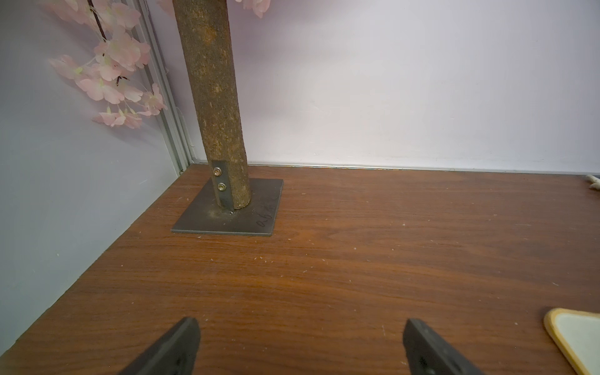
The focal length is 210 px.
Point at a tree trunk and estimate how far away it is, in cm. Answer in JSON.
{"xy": [203, 21], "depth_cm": 20.1}
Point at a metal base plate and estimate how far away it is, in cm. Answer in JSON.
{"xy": [205, 217], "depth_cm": 31.3}
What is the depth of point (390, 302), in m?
0.212
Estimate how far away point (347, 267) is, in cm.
24.7
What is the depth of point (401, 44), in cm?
36.3
